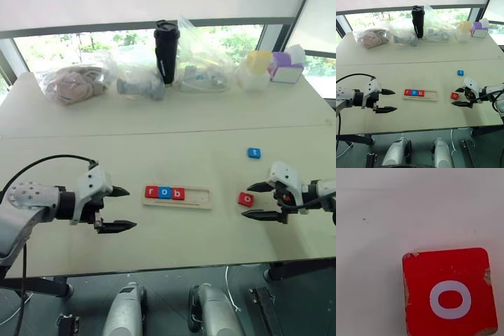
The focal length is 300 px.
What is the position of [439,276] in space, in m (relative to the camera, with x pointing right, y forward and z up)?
(0.007, 0.105, -0.009)

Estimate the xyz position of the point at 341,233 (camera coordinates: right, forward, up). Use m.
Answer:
(-0.032, 0.120, 0.007)

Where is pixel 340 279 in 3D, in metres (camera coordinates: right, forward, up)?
(-0.030, 0.113, -0.011)

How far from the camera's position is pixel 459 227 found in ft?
0.390

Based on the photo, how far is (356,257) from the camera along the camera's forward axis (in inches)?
4.57

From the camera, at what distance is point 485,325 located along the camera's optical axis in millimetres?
99

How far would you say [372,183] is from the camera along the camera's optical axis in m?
0.127

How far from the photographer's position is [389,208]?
0.123 m

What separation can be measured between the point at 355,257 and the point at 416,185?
3.9 centimetres

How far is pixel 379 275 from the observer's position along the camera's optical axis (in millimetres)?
113

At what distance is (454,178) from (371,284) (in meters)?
0.055

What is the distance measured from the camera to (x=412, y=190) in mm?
125

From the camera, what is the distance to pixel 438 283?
4.11 inches

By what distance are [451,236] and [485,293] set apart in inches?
1.05

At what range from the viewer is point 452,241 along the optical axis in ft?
0.384

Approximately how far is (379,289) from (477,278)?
36 mm

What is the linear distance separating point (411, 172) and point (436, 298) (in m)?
0.056
